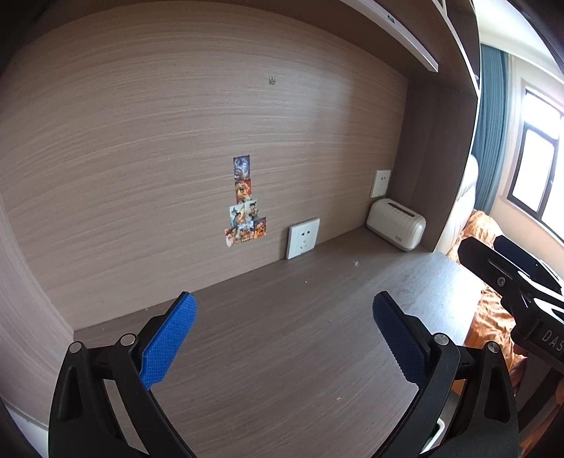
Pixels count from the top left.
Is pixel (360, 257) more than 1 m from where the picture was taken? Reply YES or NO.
NO
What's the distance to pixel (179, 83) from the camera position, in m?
0.203 m
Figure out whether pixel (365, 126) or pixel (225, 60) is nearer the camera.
Pixel (225, 60)
